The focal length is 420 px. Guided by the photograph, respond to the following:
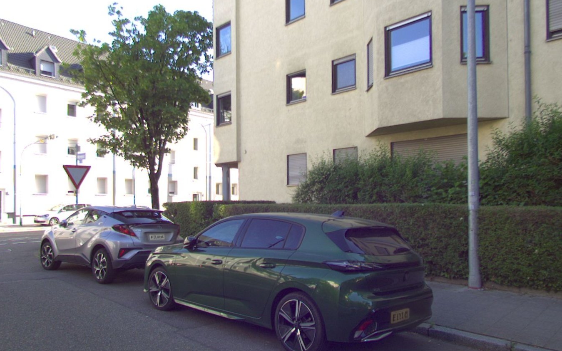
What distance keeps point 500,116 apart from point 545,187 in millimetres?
2898

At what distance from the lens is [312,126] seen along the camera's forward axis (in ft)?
44.7

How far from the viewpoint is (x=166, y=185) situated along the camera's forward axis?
40.0 meters

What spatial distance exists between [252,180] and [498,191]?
9.01 meters

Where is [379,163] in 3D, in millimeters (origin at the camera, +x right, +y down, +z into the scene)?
(2727, -315, 11935)

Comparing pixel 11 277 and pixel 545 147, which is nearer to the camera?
pixel 545 147

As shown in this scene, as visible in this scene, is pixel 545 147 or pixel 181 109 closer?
pixel 545 147

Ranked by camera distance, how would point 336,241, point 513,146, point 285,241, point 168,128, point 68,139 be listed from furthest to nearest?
1. point 68,139
2. point 168,128
3. point 513,146
4. point 285,241
5. point 336,241

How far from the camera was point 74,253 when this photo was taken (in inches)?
331

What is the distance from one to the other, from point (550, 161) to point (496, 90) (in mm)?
2958

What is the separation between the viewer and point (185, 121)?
20400 mm

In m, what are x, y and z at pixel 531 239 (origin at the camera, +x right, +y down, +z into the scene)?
(3.81, 0.96, 6.70)

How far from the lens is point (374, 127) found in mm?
11238

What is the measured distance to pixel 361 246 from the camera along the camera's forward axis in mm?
4123

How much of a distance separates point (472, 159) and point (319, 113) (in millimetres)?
5857

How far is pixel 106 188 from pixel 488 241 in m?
33.5

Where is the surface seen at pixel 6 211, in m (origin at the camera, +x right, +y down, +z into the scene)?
(-19.90, 2.51, 28.41)

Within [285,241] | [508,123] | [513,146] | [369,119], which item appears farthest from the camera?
[369,119]

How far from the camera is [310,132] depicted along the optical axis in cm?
1365

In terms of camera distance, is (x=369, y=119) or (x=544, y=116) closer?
(x=544, y=116)

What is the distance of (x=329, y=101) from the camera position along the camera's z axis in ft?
43.2

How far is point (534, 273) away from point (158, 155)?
16.2 m

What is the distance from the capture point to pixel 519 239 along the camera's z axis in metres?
6.66
